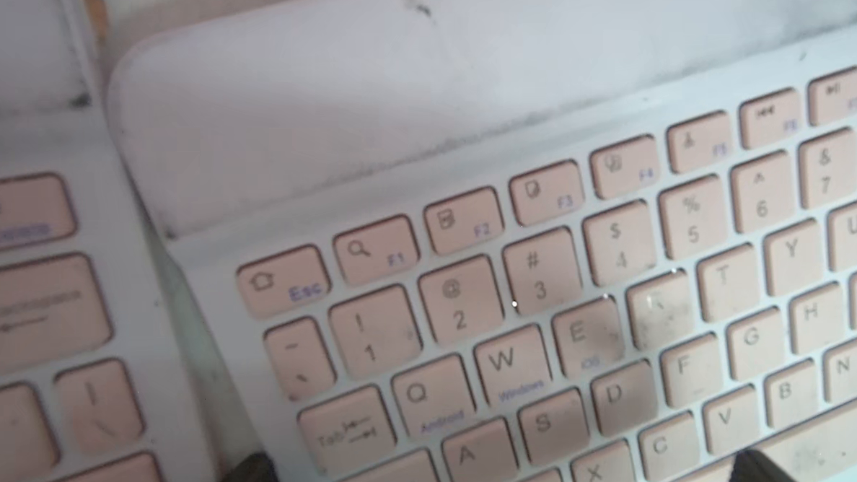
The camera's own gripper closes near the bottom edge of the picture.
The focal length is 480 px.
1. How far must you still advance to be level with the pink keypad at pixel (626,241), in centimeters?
about 2.5 centimeters
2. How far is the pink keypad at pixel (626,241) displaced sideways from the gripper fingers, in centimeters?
2.6 centimeters to the right
